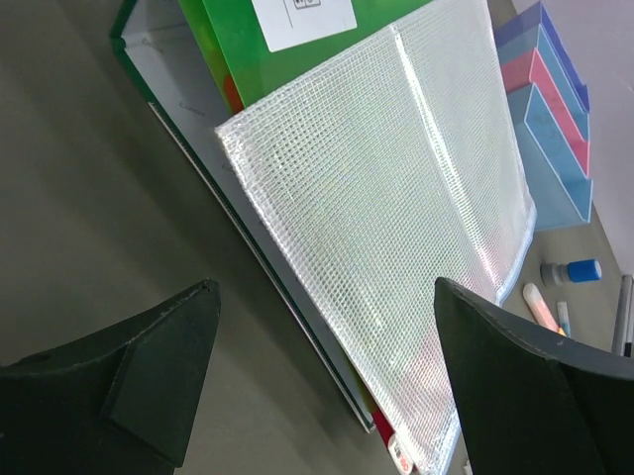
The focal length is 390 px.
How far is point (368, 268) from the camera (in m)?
0.206
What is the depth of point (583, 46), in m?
0.720
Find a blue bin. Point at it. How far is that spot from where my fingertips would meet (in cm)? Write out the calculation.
Where the fingertips would meet: pixel (324, 288), depth ≈ 14.9 cm
Blue bin: pixel (560, 187), depth ≈ 44.4 cm
Forward = object depth - fingertip depth = 44.4 - 14.9 = 29.5 cm
Right of the fingertips ≈ 27.5 cm
Down from the fingertips ≈ -7.8 cm
Distance = sqrt(forward^2 + right^2 + down^2) = sqrt(29.5^2 + 27.5^2 + (-7.8)^2) = 41.1 cm
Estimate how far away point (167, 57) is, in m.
0.219
